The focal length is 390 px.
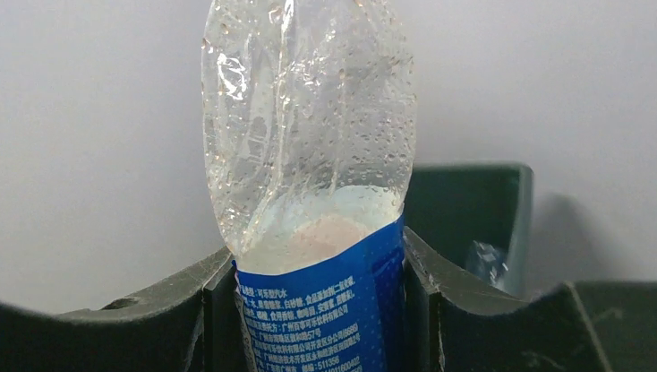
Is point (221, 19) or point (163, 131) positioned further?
point (163, 131)

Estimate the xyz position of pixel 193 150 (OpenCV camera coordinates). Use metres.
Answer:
(-0.188, -0.050, 0.554)

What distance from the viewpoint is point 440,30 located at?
0.457 metres

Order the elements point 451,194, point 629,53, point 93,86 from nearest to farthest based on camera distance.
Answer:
point 629,53 → point 451,194 → point 93,86

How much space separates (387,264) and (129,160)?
0.519m

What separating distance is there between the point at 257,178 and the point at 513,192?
0.369m

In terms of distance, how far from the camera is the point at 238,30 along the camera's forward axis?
9.2cm

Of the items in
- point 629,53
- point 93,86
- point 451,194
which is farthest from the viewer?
point 93,86

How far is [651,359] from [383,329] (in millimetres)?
69

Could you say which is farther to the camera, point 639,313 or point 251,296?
point 251,296

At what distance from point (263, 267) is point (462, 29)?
1.401ft

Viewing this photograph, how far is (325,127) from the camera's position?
92mm

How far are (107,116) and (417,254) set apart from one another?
513 millimetres

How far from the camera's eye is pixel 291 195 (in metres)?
0.093

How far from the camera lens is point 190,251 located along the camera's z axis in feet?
1.945

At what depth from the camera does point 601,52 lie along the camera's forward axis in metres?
0.321

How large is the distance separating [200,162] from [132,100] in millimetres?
116

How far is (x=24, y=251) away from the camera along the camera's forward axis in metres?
0.515

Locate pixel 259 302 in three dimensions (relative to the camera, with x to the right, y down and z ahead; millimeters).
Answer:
(-16, 26, 89)

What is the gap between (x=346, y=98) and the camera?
0.091 meters

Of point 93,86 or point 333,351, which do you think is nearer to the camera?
point 333,351

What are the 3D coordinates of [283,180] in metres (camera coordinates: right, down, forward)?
(-0.011, -0.001, 0.093)

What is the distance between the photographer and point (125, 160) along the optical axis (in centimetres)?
52.7
